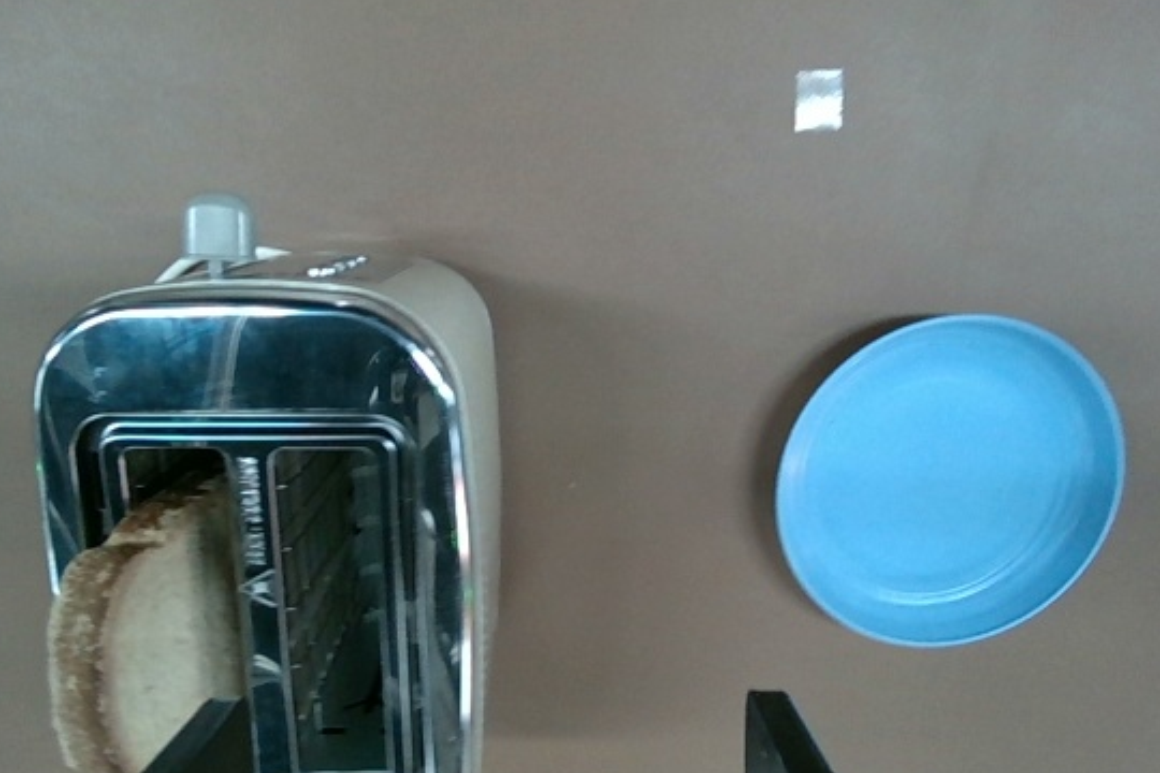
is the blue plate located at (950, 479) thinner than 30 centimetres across Yep
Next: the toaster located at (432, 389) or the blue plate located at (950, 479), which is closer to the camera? toaster
